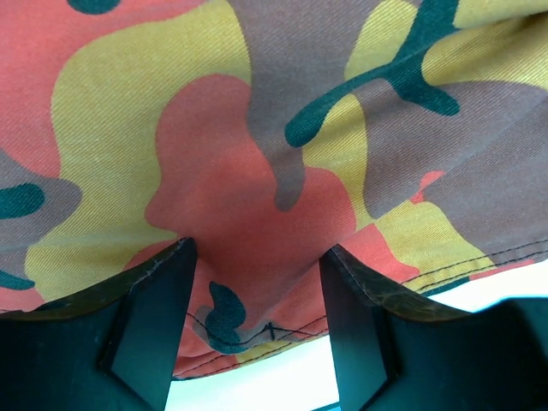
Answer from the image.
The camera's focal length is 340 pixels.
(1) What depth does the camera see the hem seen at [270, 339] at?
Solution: 18.1 cm
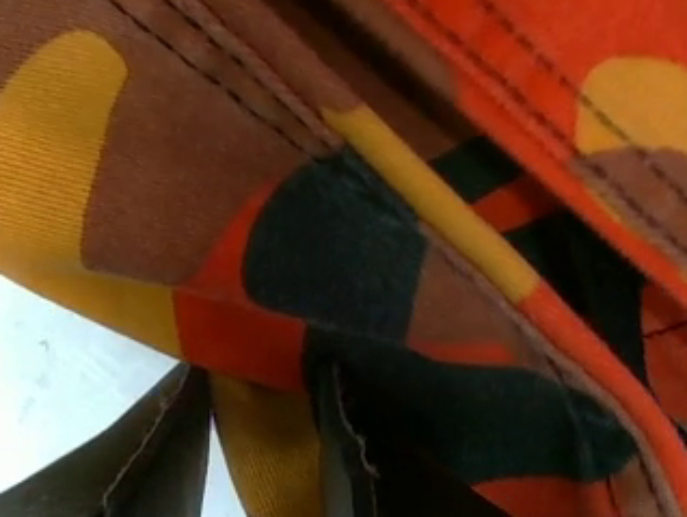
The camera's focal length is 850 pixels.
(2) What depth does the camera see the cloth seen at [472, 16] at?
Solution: 11.2 cm
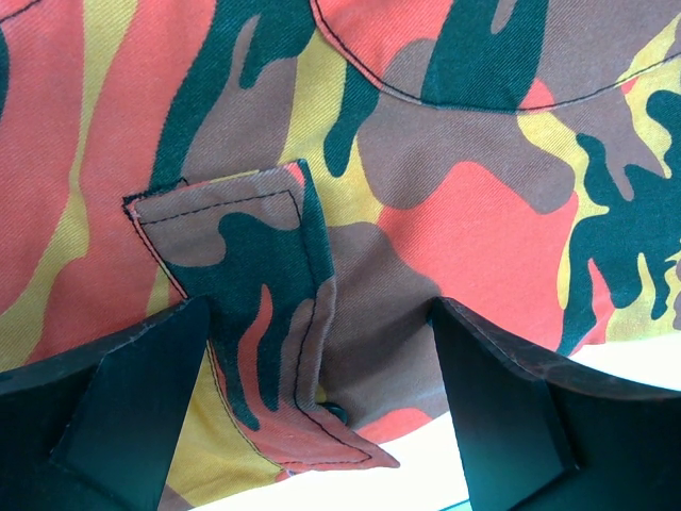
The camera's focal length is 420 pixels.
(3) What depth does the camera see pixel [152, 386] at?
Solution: 10.7 cm
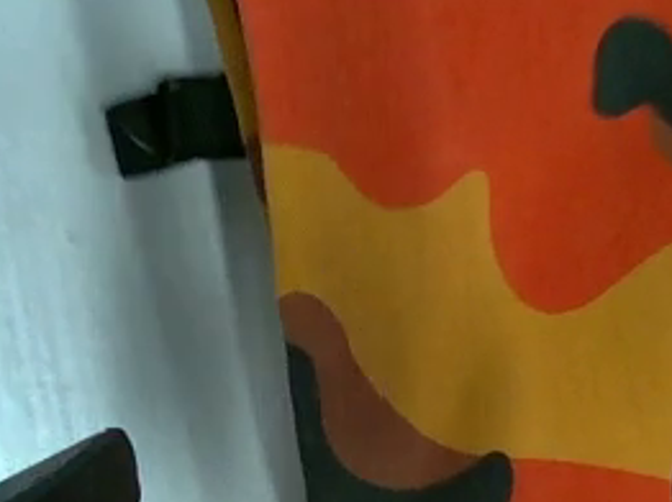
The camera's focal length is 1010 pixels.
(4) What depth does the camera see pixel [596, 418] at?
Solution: 19.8 cm
